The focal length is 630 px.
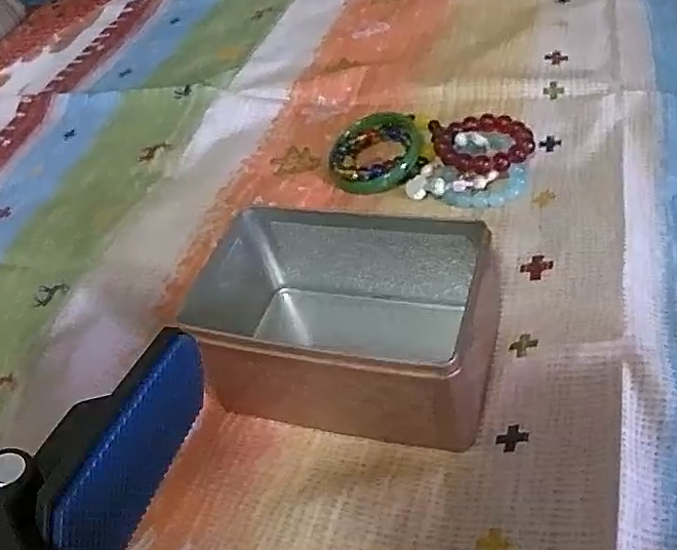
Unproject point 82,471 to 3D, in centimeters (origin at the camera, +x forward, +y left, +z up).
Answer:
(8.2, 3.7, -2.9)

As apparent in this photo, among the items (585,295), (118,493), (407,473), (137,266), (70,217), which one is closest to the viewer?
(118,493)

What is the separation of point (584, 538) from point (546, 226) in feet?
0.67

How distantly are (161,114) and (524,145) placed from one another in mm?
335

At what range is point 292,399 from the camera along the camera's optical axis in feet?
1.00

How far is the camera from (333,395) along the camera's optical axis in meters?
0.29

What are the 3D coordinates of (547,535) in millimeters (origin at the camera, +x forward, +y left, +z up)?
(241, -82, -113)

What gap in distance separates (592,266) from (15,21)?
924 millimetres

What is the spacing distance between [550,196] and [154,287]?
26.7cm

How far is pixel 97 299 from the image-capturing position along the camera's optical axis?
0.41m

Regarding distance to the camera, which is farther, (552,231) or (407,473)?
(552,231)

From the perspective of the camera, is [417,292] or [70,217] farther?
[70,217]

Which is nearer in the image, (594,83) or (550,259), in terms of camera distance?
(550,259)

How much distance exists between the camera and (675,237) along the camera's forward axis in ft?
1.12

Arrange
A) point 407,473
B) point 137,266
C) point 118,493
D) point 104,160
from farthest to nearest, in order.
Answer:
point 104,160 → point 137,266 → point 407,473 → point 118,493

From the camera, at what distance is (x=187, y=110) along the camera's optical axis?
55.4 cm

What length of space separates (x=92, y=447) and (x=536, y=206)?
34.8 centimetres

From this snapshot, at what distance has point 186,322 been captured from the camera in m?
0.30

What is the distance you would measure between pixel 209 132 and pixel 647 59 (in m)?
0.38

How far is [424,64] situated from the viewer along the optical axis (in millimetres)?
530

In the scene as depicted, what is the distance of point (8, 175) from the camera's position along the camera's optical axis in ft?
1.85

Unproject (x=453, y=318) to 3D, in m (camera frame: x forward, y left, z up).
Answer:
(0.336, -0.061, -0.024)

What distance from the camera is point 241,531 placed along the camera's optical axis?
0.28m
